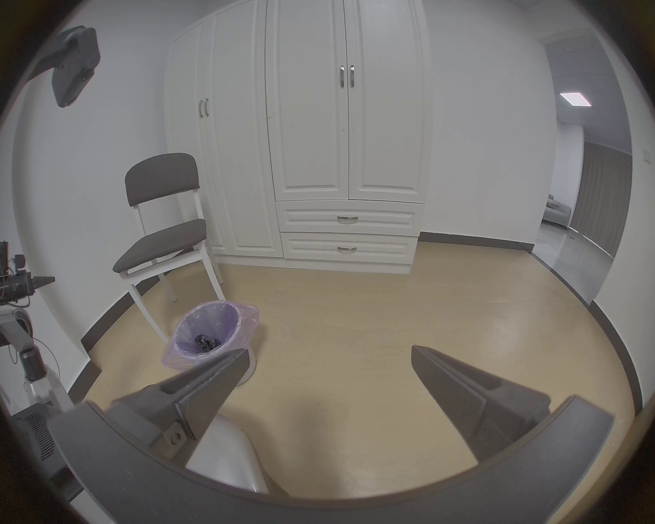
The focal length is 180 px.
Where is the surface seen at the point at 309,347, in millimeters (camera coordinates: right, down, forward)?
(-71, 335, 656)

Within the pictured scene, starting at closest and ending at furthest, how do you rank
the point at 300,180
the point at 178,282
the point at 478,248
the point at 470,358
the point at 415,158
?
the point at 470,358 < the point at 415,158 < the point at 300,180 < the point at 178,282 < the point at 478,248

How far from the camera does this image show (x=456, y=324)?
695mm

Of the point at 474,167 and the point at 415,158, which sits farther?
the point at 474,167

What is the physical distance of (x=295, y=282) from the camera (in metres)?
1.030

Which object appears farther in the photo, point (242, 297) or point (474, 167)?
point (474, 167)

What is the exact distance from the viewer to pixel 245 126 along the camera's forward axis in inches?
28.63

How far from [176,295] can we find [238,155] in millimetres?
943

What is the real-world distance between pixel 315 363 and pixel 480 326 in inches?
30.78

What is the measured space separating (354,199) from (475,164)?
1160 millimetres

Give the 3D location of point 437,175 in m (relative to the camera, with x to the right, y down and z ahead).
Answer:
(0.867, -0.680, 1.172)

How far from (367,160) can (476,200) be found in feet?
3.813

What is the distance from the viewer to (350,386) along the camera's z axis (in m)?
0.515

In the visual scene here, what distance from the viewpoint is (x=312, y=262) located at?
111.9 cm

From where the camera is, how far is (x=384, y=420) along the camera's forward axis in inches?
16.05

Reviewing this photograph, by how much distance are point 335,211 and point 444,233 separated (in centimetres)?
111.1

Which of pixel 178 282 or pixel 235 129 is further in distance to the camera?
pixel 178 282

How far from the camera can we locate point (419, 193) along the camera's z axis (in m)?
0.793

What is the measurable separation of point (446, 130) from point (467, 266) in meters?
1.037

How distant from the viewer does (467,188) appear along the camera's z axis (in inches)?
45.69

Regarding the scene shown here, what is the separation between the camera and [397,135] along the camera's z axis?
0.674 metres

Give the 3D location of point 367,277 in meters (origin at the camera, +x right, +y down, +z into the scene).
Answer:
(0.238, 0.090, 1.053)

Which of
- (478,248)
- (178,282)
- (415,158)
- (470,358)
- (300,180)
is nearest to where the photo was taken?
(470,358)
